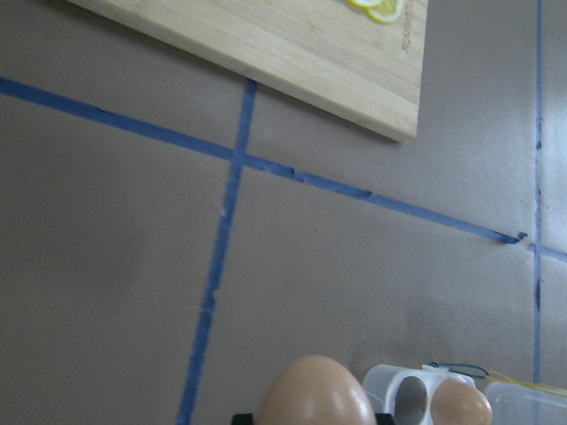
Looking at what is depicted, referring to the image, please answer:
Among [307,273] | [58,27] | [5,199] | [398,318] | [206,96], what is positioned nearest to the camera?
[5,199]

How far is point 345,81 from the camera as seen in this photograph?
0.36 metres

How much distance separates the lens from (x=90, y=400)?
0.25 metres

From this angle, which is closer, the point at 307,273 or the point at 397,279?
the point at 307,273

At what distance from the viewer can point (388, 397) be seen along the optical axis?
0.32m

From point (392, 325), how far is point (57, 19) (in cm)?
34.9

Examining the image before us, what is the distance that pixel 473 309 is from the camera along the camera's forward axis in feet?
1.40

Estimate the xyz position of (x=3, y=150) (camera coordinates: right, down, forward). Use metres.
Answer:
(-0.165, -0.038, 0.241)

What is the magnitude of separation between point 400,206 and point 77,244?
0.28 m

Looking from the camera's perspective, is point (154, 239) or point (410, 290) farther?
point (410, 290)

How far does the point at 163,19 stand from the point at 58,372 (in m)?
0.24

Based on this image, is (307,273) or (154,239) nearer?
(154,239)

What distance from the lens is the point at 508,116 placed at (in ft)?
1.66

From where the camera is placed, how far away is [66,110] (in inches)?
10.28

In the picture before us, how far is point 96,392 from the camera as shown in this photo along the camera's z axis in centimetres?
24.8

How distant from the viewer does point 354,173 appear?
1.218ft

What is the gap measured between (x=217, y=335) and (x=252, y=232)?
0.08m

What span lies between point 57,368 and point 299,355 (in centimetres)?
16.6

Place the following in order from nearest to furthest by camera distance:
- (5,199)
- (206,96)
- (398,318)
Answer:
(5,199) → (206,96) → (398,318)

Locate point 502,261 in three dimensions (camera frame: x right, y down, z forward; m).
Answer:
(0.245, 0.052, 0.462)

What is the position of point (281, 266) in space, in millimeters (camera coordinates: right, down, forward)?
(-2, 41, 322)

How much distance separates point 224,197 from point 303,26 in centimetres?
16.3

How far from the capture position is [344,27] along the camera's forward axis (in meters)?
0.37
